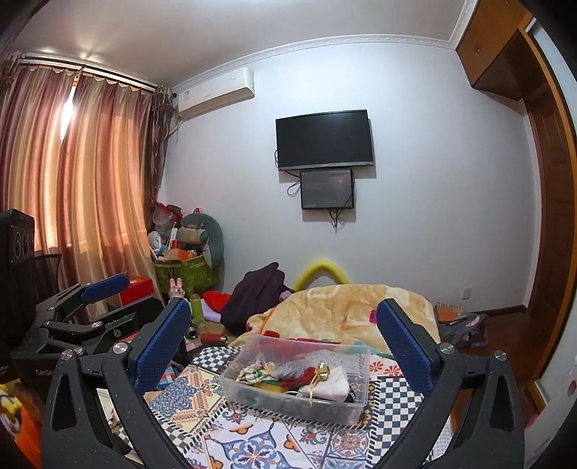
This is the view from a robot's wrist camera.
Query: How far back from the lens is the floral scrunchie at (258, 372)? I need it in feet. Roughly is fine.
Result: 1 foot
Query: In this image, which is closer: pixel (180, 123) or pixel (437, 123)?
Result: pixel (437, 123)
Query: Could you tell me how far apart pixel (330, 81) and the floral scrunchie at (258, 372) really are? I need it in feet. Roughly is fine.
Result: 6 feet
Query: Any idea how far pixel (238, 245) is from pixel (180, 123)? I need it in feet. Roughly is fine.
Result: 5 feet
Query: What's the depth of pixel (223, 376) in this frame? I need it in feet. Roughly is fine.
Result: 1 foot
